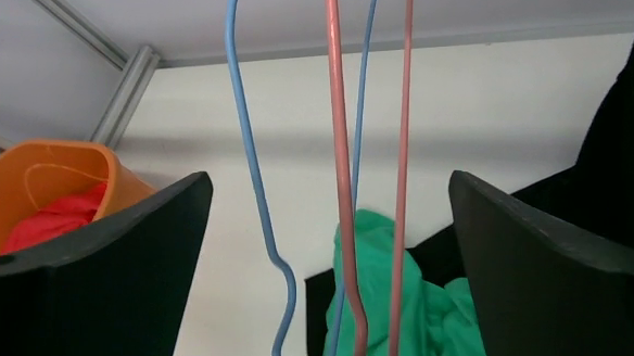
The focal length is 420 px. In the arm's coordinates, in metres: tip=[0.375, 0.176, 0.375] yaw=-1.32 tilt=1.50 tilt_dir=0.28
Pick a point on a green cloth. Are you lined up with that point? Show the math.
Green cloth: at (441, 348)
Going straight down, the gripper lands at: (456, 334)
Error right in the picture ≈ -0.017 m
Error up in the picture ≈ -0.010 m
Picture right, in the arm's axes = (cos(yaw), sin(yaw)) = (cos(-1.32), sin(-1.32)) = (0.248, -0.969)
Picture up, in the arm's axes = (-sin(yaw), cos(yaw)) = (0.969, 0.248)
Move = error right · picture right + error up · picture up = -0.017 · (0.248, -0.969) + (-0.010) · (0.969, 0.248) = (-0.014, 0.014) m
Goal = tip + move = (0.375, 0.176) + (-0.014, 0.014) = (0.361, 0.190) m
Length of the move = √((-0.014)² + 0.014²) = 0.01980 m
Lined up (within 0.02 m)? 0.01980 < 0.02, so yes
